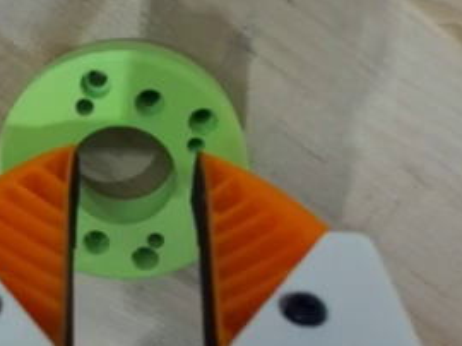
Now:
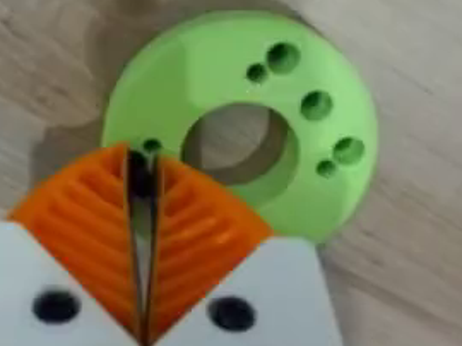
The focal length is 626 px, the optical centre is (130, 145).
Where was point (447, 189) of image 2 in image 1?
hidden
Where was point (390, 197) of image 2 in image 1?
hidden
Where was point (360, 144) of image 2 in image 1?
hidden
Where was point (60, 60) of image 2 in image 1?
out of view
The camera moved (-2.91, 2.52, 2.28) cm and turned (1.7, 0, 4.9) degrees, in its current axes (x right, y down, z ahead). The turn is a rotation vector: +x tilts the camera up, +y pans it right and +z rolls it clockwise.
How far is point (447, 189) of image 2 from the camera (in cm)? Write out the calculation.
In image 1: hidden, so can't triangulate
Depth: about 22.9 cm
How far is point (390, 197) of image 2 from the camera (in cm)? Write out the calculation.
In image 1: hidden, so can't triangulate
Depth: about 23.1 cm
